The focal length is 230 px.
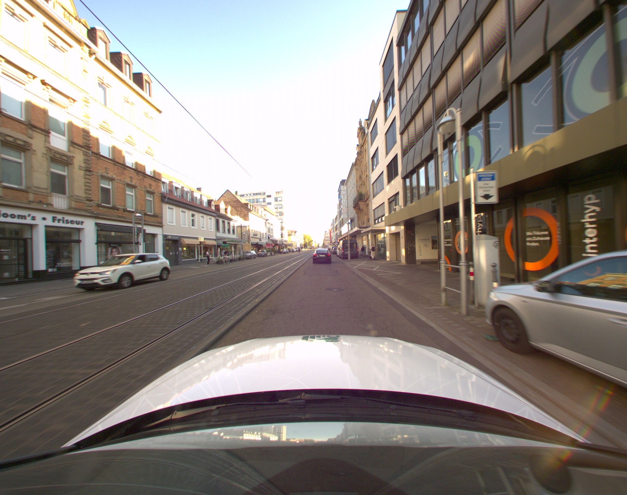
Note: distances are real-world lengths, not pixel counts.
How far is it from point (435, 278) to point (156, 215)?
25751 mm

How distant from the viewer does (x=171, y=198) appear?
25606 mm

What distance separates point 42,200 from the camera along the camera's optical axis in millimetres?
13956

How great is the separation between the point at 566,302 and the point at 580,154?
3.81 metres

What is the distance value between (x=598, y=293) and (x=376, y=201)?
83.9ft

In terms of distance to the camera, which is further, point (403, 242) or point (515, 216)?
point (403, 242)

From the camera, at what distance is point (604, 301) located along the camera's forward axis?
85.0 inches

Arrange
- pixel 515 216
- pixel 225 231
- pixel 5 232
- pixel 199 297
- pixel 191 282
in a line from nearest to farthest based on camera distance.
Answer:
pixel 199 297 → pixel 515 216 → pixel 191 282 → pixel 5 232 → pixel 225 231

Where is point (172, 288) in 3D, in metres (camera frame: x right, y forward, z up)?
(-5.78, 9.29, -1.65)

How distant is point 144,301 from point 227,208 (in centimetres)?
3997

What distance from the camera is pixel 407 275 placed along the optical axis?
11443mm

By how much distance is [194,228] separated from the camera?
101ft

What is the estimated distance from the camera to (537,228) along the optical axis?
7.64 meters

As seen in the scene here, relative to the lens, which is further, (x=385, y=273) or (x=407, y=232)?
(x=407, y=232)

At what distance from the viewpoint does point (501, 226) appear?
9039 millimetres

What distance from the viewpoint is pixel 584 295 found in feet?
7.72

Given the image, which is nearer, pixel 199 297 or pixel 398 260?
pixel 199 297

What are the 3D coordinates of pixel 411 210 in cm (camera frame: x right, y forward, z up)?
(513, 1292, 193)

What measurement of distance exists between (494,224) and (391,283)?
4.58 m

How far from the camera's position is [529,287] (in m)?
2.87

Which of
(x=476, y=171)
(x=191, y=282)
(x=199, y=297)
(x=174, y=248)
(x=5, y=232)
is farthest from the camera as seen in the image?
(x=174, y=248)

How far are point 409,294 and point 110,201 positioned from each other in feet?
76.3

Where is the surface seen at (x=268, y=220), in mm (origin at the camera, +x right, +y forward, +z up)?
(-16058, 76838, 8303)
